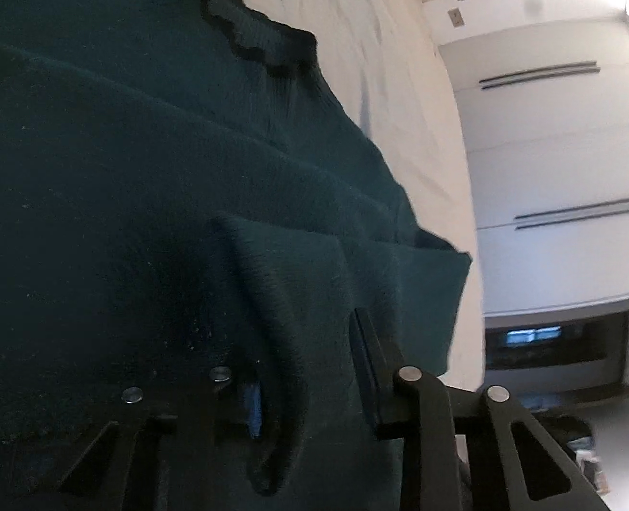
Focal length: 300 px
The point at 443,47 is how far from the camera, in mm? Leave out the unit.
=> 1885
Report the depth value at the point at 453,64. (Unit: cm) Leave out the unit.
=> 184.6
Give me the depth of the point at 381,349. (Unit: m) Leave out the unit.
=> 0.096
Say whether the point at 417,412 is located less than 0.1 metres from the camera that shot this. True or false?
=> true
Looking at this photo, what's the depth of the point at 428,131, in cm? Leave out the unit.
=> 41.0
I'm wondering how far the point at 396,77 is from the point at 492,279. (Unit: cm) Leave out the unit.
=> 175.9
